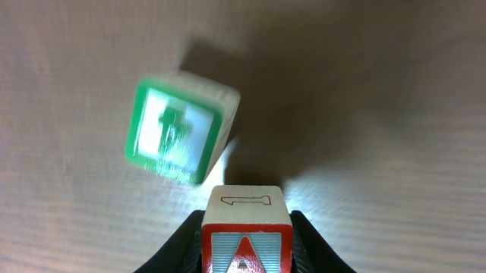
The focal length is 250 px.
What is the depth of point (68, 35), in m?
0.105
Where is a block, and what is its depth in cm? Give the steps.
Pixel: (247, 223)
Opposite edges: (202, 229), (291, 229)
Size in pixels = 291 - 202 = 89 px
Physical size: about 2.9 cm
Distance from the camera = focal length * physical size / size in pixels = 250 * 2.9 / 89 = 8.1 cm
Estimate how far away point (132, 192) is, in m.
0.124
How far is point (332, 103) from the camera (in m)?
0.100
